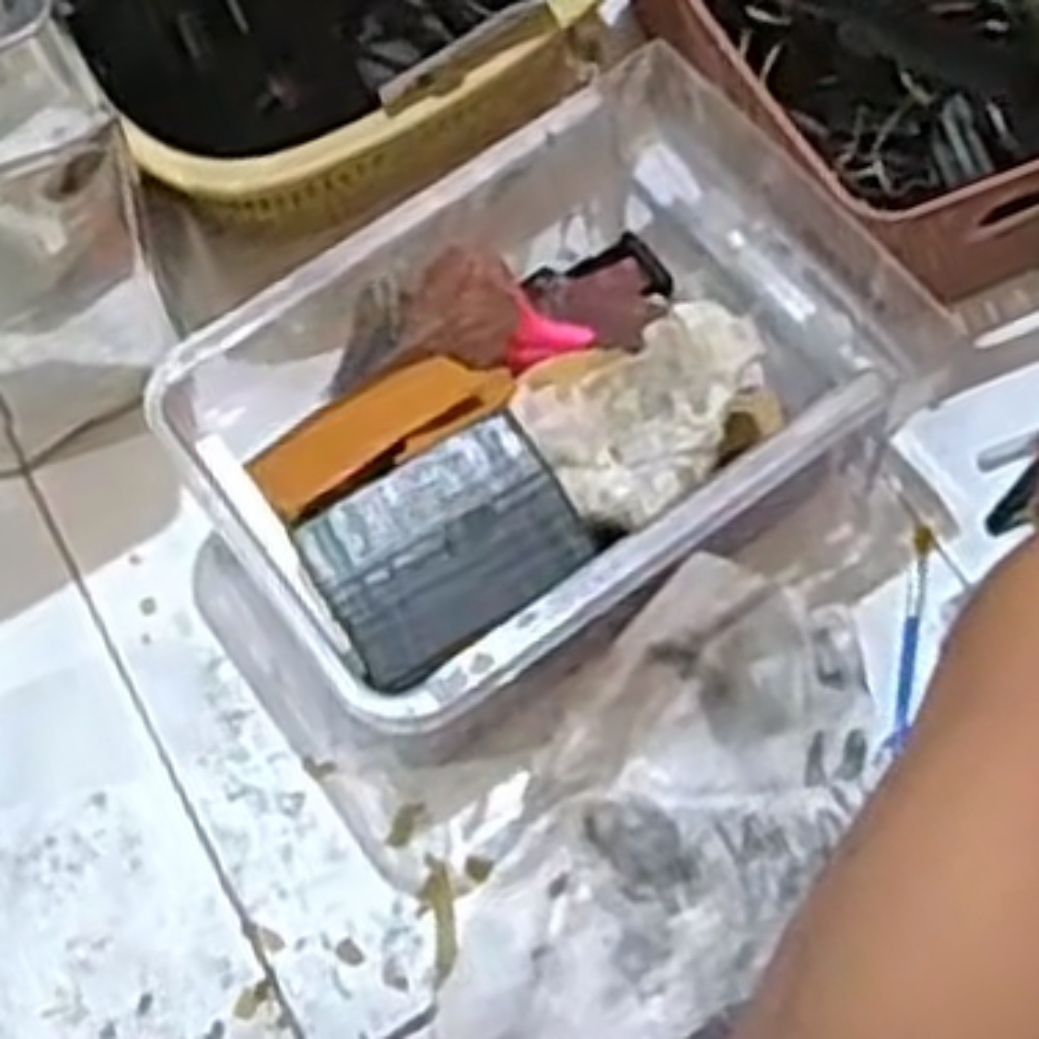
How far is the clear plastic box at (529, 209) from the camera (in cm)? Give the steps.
Edge pixels: (260, 596), (824, 187)
True size ≈ 26.8 cm
Apparent size = √((824 − 260)² + (596 − 187)²) = 697 px
Focal length ≈ 1820 px
Distance = focal length × true size ÷ apparent size = 1820 × 26.8 ÷ 697 = 70.0 cm
